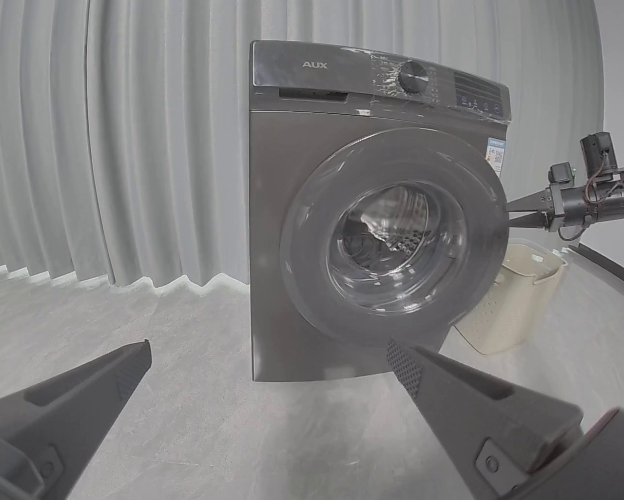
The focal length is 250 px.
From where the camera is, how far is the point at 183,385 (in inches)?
25.68

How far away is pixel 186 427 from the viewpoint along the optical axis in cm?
54.1

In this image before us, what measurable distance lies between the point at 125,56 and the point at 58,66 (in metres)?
0.313

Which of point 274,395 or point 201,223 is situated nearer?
point 274,395

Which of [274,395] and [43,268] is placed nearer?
[274,395]

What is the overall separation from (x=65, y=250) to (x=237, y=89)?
1099mm

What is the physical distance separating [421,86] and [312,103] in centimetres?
21.2

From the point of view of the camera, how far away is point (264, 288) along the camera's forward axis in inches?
21.55

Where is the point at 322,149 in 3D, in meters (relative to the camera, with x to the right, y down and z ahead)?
(0.023, -0.179, 0.437)

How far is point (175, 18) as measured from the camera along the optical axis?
1.898 feet

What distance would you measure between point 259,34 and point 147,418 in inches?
50.50

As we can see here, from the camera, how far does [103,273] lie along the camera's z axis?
95.8 cm

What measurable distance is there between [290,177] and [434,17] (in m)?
1.069

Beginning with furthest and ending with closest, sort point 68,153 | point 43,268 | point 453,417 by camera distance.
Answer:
1. point 43,268
2. point 68,153
3. point 453,417

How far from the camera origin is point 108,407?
6.0 cm

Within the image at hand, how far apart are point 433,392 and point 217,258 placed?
1.123m

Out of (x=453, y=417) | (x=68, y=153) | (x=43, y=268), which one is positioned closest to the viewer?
(x=453, y=417)

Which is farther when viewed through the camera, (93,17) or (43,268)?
(43,268)

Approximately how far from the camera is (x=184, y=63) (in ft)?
2.165

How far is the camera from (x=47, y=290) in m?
0.813

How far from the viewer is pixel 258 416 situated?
2.033ft

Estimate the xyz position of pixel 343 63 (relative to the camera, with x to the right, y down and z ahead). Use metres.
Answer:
(0.068, -0.319, 0.373)

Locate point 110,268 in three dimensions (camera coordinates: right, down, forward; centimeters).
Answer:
(-89.2, 10.9, 92.0)
